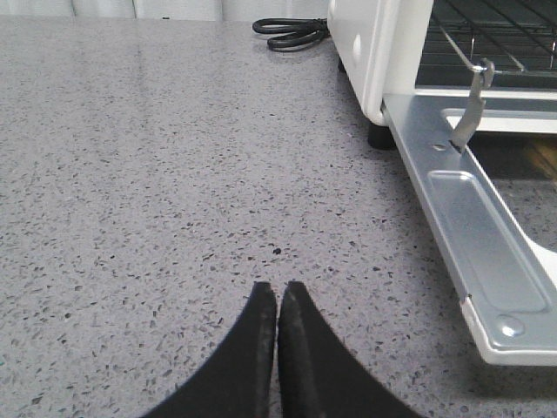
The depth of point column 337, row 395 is seven centimetres.
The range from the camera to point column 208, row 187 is twenty-four centimetres.
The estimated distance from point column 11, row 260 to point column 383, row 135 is twenty-one centimetres.
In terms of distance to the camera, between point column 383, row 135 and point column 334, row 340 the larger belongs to point column 383, row 135.
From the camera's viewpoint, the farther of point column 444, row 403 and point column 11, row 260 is point column 11, row 260.
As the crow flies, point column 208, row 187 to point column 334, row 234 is eight centimetres.
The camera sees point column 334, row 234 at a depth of twenty-one centimetres.
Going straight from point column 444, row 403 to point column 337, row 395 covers ten centimetres.
